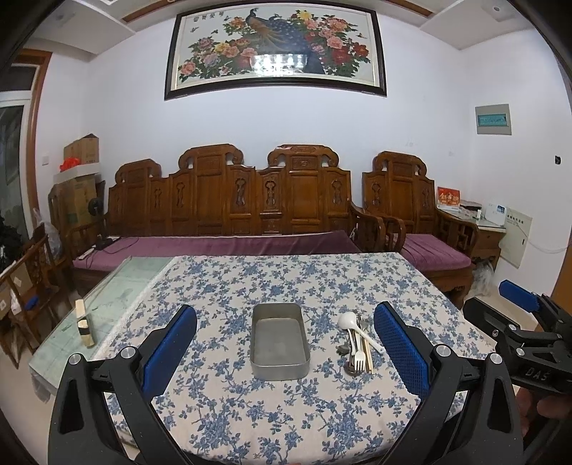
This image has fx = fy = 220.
I need to know: is pixel [296, 407] nearer the camera than pixel [422, 145] is?
(a) Yes
(b) No

(a)

Who is nearer to the camera, pixel [459, 266] or pixel [220, 192]?
(a) pixel [220, 192]
(b) pixel [459, 266]

(b)

Pixel [379, 385] is how far from the camera?
(a) 0.36 m
(b) 0.08 m
(c) 0.17 m

(a)

